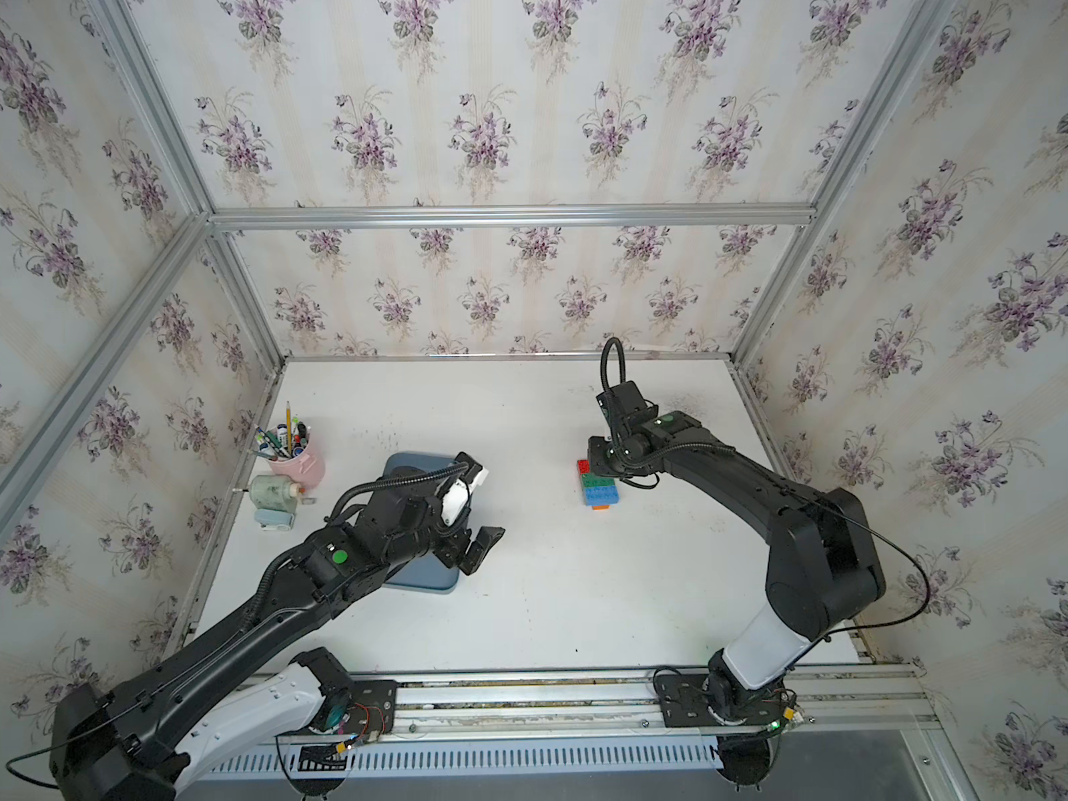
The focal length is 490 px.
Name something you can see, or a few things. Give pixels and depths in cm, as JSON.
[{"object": "aluminium base rail", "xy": [566, 724], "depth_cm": 74.0}]
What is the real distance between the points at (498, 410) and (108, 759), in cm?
86.4
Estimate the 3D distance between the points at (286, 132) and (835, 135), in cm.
98.8
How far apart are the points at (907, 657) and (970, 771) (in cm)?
14.9
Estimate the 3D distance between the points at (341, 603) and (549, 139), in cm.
83.7
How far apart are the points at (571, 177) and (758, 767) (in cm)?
102.7
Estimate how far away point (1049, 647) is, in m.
0.602
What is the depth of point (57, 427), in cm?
61.2
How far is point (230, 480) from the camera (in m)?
1.062
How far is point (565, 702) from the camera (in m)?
0.764
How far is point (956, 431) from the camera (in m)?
0.723
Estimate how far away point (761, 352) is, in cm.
121.3
